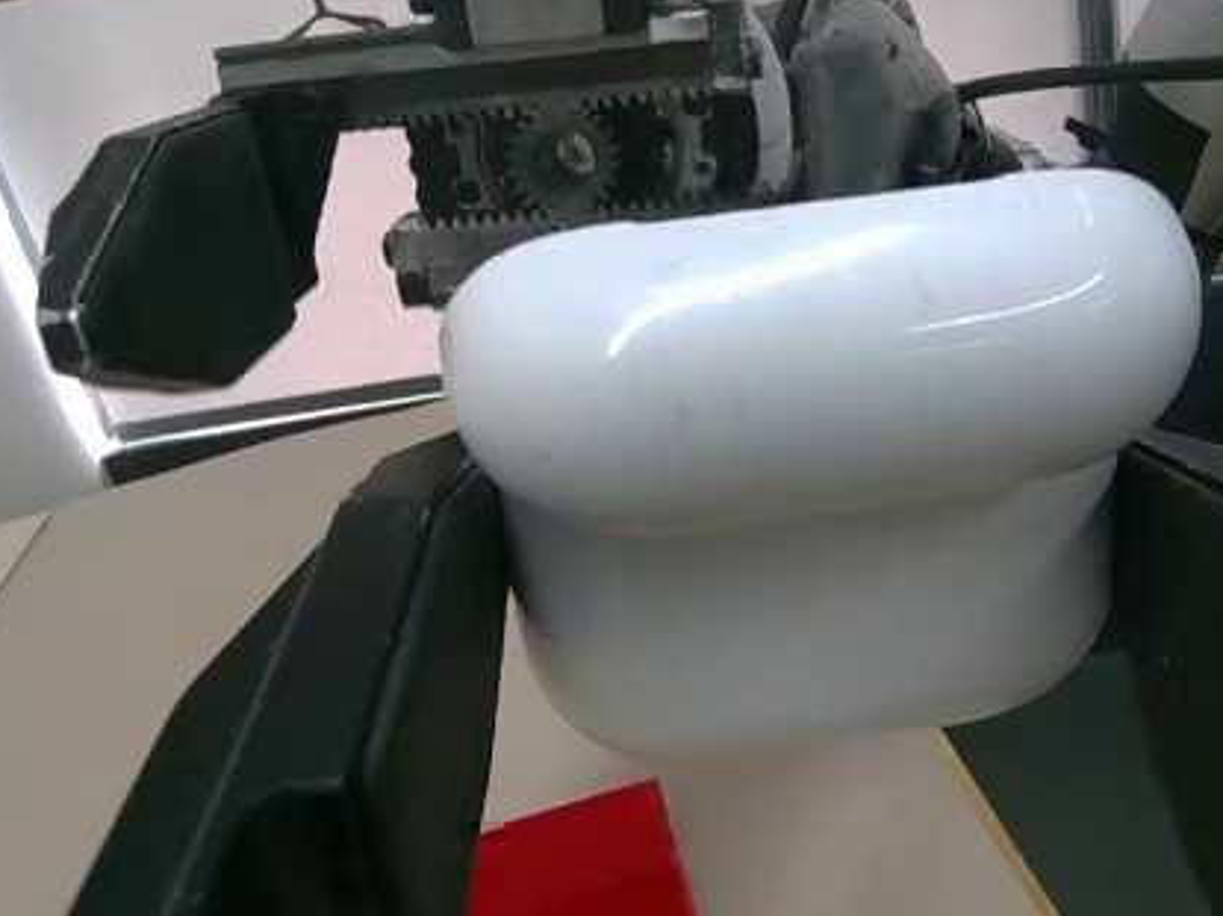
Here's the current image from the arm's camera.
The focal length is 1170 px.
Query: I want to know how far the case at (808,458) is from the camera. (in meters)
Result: Approximately 0.078 meters.
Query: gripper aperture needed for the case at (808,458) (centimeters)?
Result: My estimate is 4.7 centimeters.
